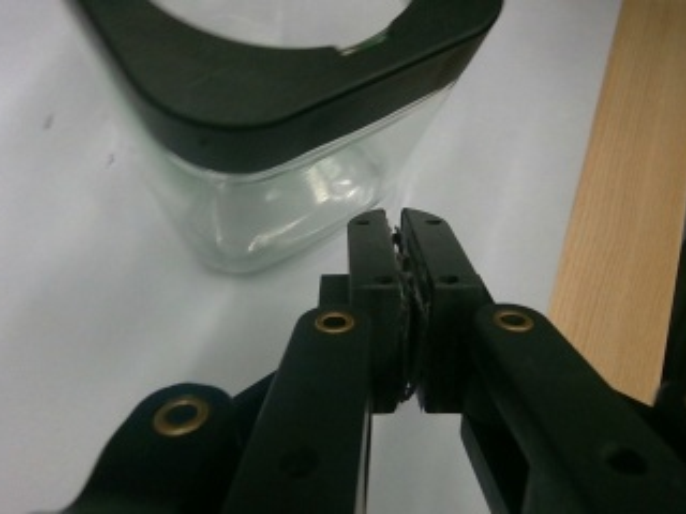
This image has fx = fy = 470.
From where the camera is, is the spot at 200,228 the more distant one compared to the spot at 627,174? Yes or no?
no

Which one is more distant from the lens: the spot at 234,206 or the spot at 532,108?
spot at 532,108

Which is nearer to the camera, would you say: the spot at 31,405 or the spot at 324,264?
spot at 31,405

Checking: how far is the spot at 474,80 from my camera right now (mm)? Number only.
193

